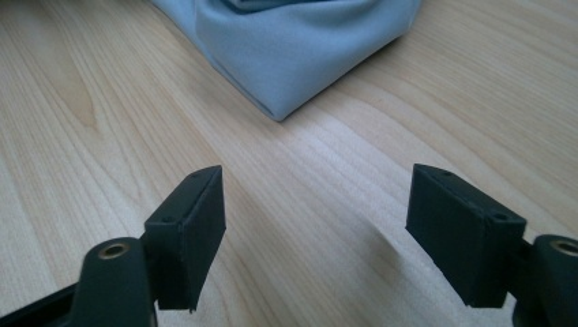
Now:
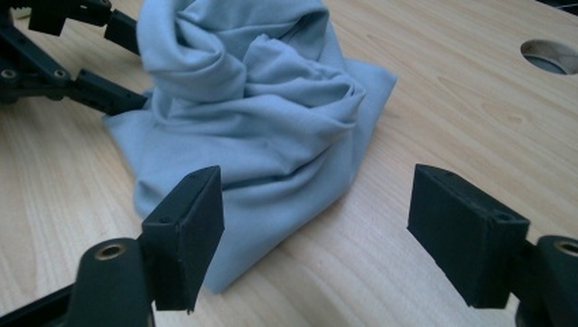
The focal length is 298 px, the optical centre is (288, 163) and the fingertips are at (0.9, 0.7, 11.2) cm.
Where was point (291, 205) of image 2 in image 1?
[354, 30]
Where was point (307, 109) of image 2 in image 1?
out of view
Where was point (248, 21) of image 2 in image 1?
out of view
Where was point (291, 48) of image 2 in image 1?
out of view
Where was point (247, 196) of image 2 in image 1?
[313, 10]
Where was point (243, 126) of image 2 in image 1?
out of view
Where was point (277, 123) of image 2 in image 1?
out of view
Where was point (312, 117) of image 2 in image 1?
out of view
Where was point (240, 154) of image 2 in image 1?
out of view
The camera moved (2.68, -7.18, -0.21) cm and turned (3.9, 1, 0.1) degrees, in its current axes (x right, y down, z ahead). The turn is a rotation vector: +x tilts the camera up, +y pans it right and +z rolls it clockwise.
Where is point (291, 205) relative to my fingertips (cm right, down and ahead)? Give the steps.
Match in image 1: (354, 30)
Lens distortion: small
With the camera's turn undone = (354, 30) rotated by (-3.9, -1, -0.1) degrees = (347, 54)
Disparity in y = 54 - 205 = -151 px
Pixels from centre = 54 - 163 = -109 px
Depth = (focal length × move down - pixels from centre × move ahead) / disparity = (298 × (-7.18) - (-109) × (-0.21)) / (-151) = (-2139.64 - 22.89) / (-151) = -2162.53 / (-151) = 14.3 cm
Right of the camera = (x - centre x) × depth / focal length = (291 - 288) × 14.3 / 298 = 0.1 cm
Down from the camera = (y - centre y) × depth / focal length = (205 - 163) × 14.3 / 298 = 2.0 cm
Offset = (right, down, depth) - fingertips = (0.1, 2.0, 14.3) - (0.9, 0.7, 11.2) = (-0.8, 1.3, 3.1) cm
Is that point where the fingertips would close? no
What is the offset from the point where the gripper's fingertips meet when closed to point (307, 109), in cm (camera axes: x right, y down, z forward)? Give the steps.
Match in image 1: out of view, so can't triangulate
Depth ≈ 13.3 cm
Right of the camera = (x - centre x) × depth / focal length = (307 - 288) × 13.3 / 298 = 0.8 cm
Down from the camera = (y - centre y) × depth / focal length = (109 - 163) × 13.3 / 298 = -2.4 cm
Offset = (right, down, depth) - fingertips = (0.8, -2.4, 13.3) - (0.9, 0.7, 11.2) = (-0.1, -3.1, 2.1) cm
Is that point where the fingertips would close? no
